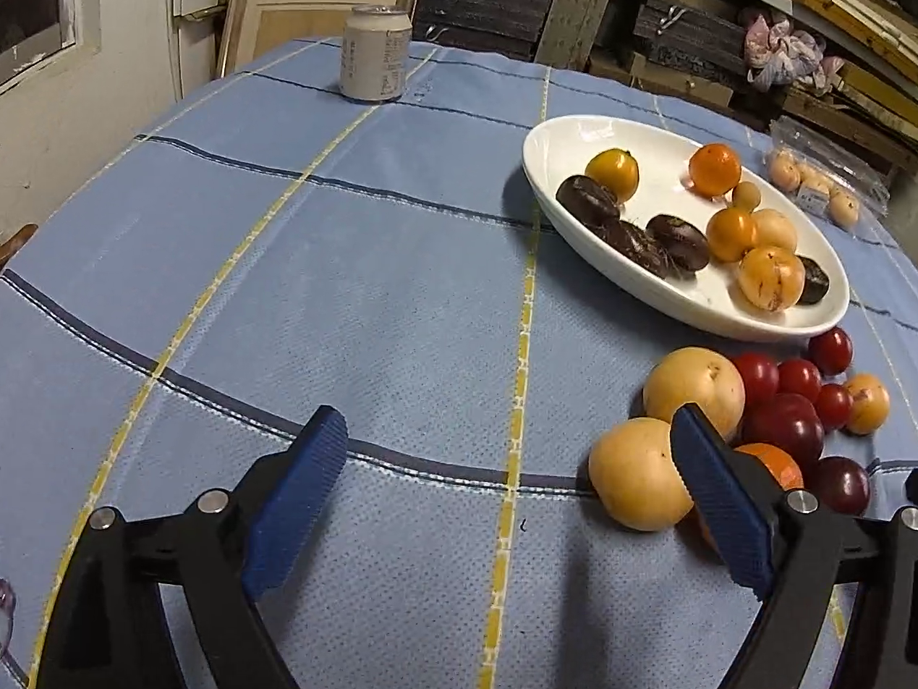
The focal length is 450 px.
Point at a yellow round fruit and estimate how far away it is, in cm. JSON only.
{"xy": [614, 168], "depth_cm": 27.8}
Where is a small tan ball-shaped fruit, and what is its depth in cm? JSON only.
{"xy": [634, 476], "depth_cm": 14.0}
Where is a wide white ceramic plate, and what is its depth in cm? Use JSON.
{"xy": [558, 149], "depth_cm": 32.0}
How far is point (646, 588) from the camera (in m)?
0.13
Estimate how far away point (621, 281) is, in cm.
21.9
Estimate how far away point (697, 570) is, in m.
0.14
